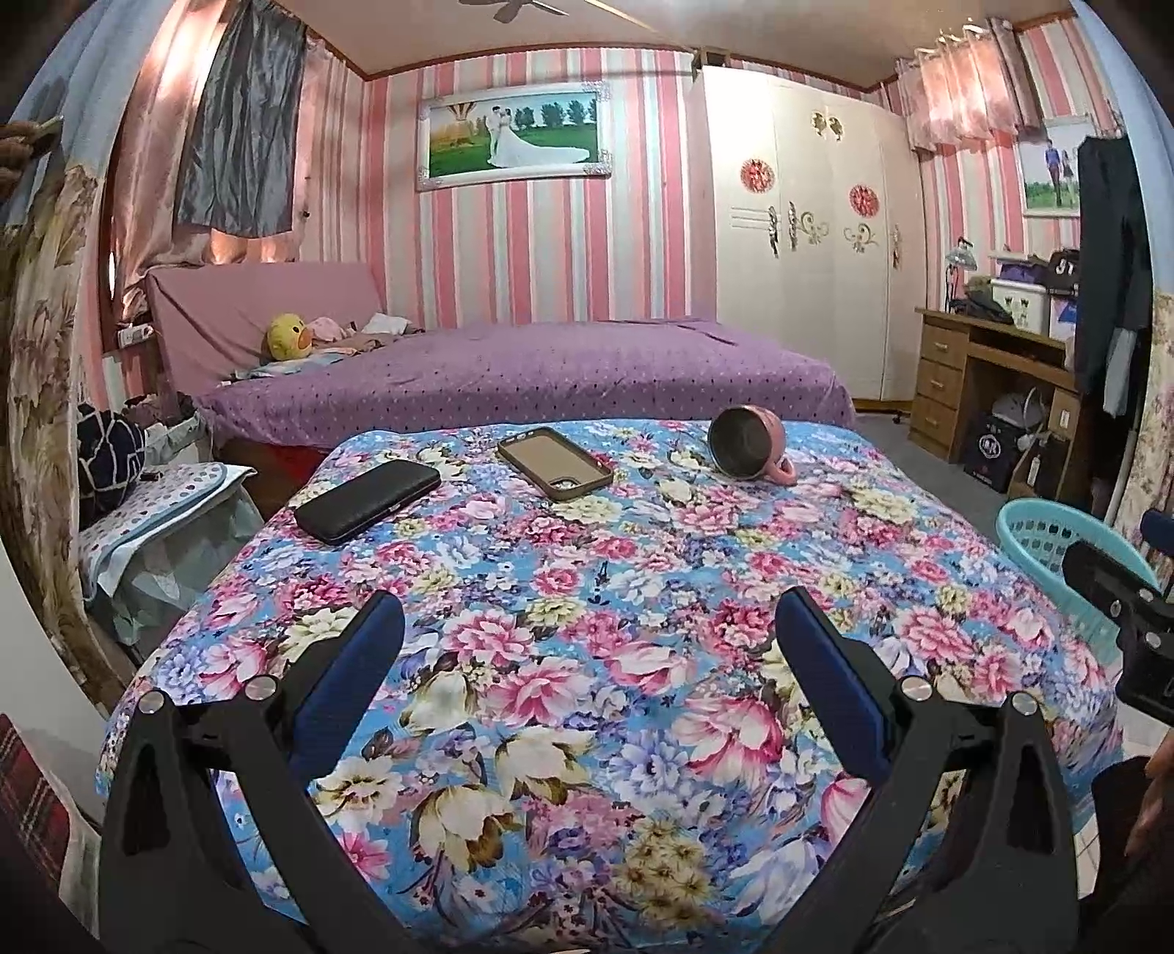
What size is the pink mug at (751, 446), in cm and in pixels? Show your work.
True size ≈ 7.9 cm
Endpoints: (751, 405), (751, 480)
Size in pixels = 480 - 405 = 75 px
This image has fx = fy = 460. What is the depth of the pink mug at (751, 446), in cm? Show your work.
Distance from the camera = focal length · true size / size in pixels = 460 · 7.9 / 75 = 48.5 cm
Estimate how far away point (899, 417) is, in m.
2.459
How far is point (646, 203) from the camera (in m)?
2.702
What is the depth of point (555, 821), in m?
0.152
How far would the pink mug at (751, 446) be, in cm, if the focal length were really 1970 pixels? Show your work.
Distance from the camera = focal length · true size / size in pixels = 1970 · 7.9 / 75 = 207.5 cm
